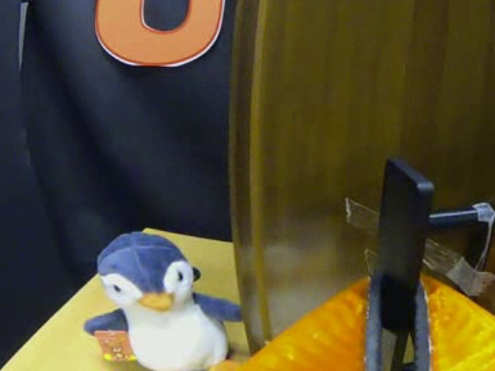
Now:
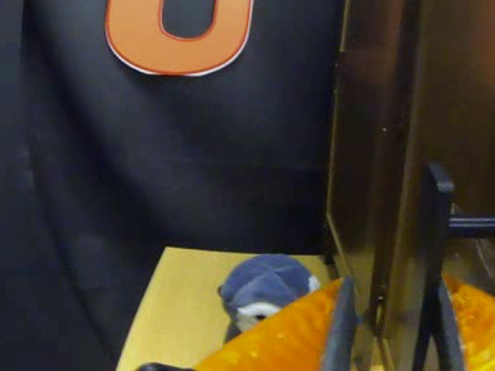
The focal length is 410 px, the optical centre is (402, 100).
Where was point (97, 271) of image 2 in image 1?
[90, 245]
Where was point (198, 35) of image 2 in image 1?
[176, 27]
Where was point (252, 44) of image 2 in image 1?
[224, 33]
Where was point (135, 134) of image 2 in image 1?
[122, 120]
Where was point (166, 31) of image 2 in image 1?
[147, 25]
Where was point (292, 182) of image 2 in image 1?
hidden
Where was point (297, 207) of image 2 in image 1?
hidden
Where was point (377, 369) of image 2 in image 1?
hidden
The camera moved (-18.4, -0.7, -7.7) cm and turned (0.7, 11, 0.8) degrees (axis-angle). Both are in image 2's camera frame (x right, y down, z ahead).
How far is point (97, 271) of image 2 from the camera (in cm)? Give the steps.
Same point in image 1: (90, 245)
Lens distortion: too large to triangulate
Estimated depth ≈ 61.4 cm
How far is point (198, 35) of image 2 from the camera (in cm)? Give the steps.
Same point in image 1: (176, 27)
Lens distortion: too large to triangulate
Estimated depth ≈ 66.3 cm
